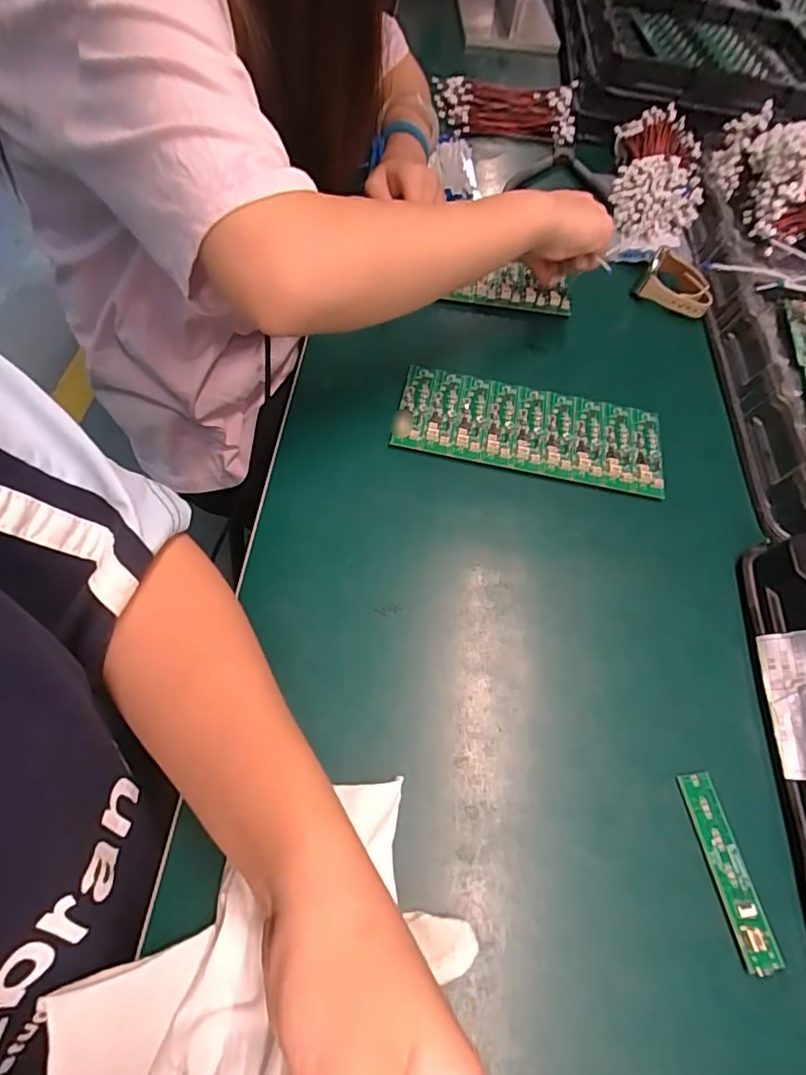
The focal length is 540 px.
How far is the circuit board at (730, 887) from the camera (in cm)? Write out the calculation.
Edge pixels: (694, 772), (769, 977)
Physical span ≈ 10.7 cm
Span in the image = √((769 − 694)² + (977 − 772)²) = 218 px
Distance from the camera = focal length × physical span ÷ span in the image = 540 × 10.7 ÷ 218 = 26.5 cm
